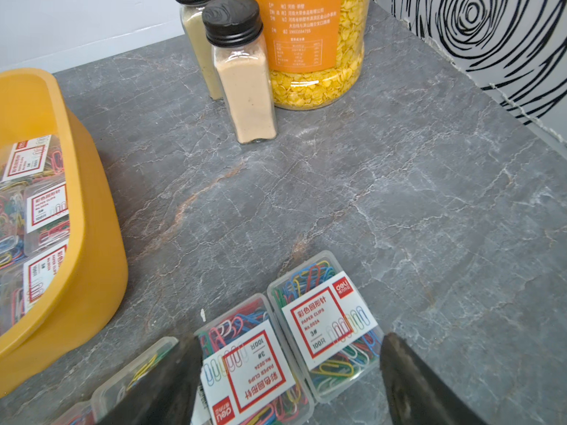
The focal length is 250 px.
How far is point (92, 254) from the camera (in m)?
0.146
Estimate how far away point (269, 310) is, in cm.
15.9
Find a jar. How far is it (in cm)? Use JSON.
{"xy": [231, 16], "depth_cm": 17.0}
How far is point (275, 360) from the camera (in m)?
0.142
